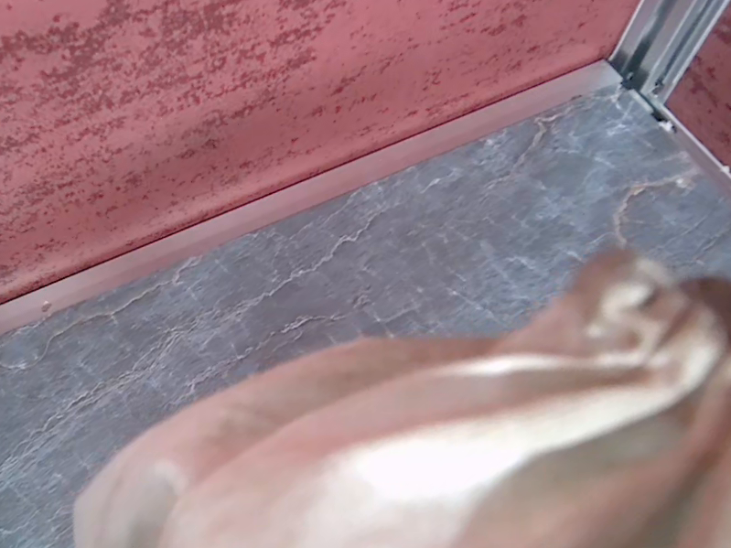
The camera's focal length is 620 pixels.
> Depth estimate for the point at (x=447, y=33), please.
About 39.3 cm.
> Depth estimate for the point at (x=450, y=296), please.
About 36.3 cm.
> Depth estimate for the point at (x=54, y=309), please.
About 33.1 cm.
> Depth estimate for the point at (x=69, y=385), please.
About 30.8 cm.
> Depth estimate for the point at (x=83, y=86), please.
About 27.8 cm.
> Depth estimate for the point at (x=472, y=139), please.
About 43.5 cm.
